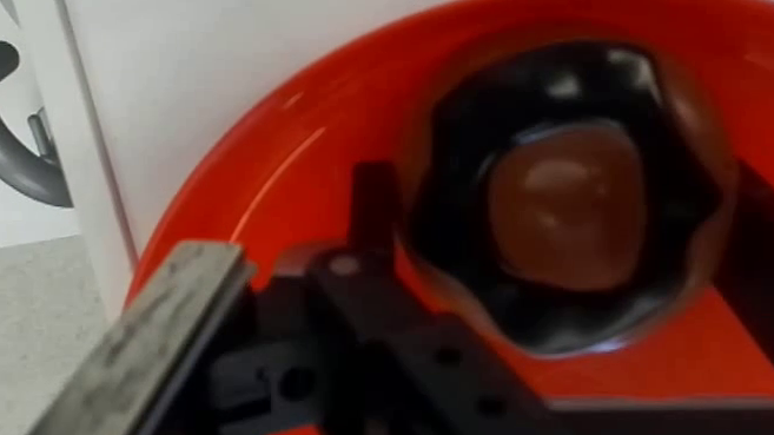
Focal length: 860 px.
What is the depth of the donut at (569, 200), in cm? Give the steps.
True size ≈ 5.7 cm
Opposite edges: (419, 106), (714, 269)
Size in pixels = √((714 − 419)² + (269 − 106)²) = 337 px
Depth = focal length × true size ÷ size in pixels = 860 × 5.7 ÷ 337 = 14.5 cm
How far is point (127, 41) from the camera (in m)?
0.179
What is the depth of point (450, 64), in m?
0.154
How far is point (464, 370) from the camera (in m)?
0.093
